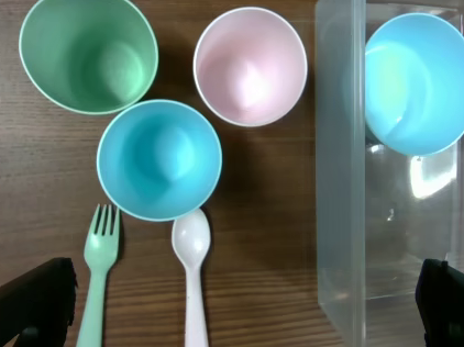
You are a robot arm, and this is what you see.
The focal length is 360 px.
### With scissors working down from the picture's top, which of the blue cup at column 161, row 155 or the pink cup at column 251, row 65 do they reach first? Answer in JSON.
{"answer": "the pink cup"}

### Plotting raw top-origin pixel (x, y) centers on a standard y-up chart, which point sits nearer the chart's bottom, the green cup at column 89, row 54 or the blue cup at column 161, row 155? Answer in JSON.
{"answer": "the green cup"}

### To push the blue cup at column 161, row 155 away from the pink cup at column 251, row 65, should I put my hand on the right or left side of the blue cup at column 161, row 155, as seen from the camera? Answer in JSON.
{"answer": "right"}

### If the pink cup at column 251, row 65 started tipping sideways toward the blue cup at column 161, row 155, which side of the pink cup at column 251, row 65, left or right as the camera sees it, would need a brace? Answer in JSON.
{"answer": "left"}

